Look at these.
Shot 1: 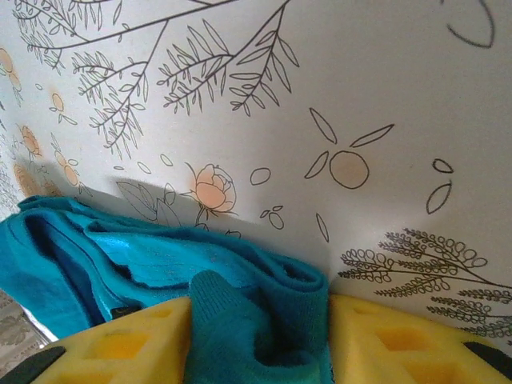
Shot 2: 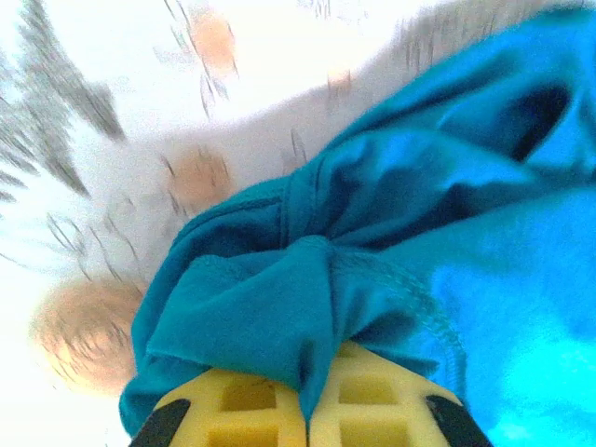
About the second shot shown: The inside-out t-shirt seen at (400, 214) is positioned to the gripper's right.
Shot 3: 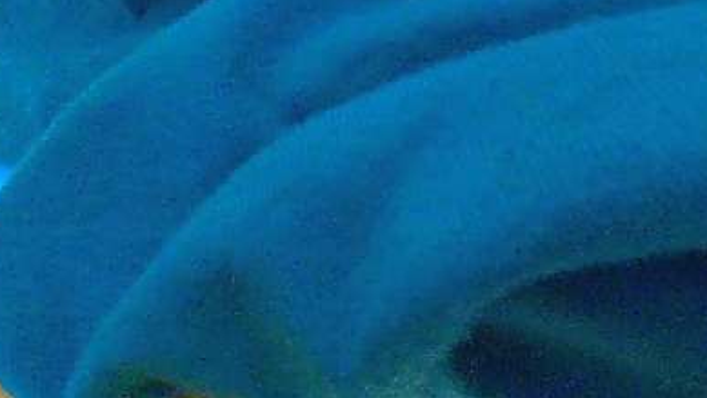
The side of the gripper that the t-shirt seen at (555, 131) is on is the right.
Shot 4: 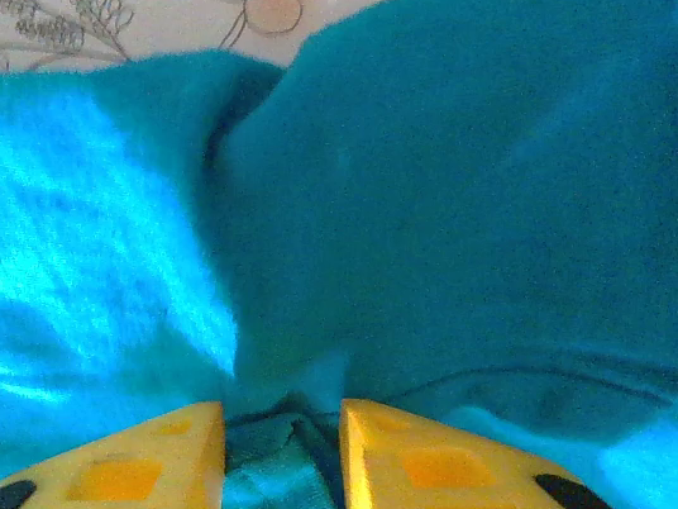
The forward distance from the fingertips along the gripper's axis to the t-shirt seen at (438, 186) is 0.02 m.
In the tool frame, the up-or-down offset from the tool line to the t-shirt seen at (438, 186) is 0.04 m up.
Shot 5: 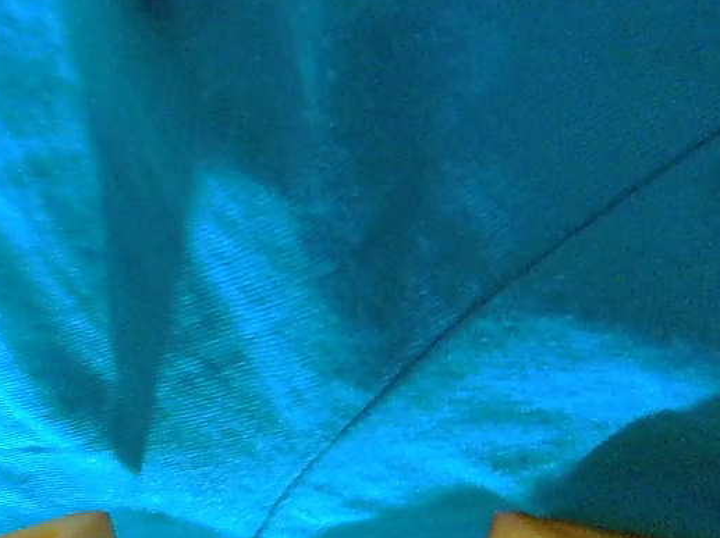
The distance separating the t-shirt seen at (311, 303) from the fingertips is 0.04 m.
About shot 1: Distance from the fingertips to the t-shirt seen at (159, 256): 0.04 m.
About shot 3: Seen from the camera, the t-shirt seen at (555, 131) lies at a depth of 0.06 m.
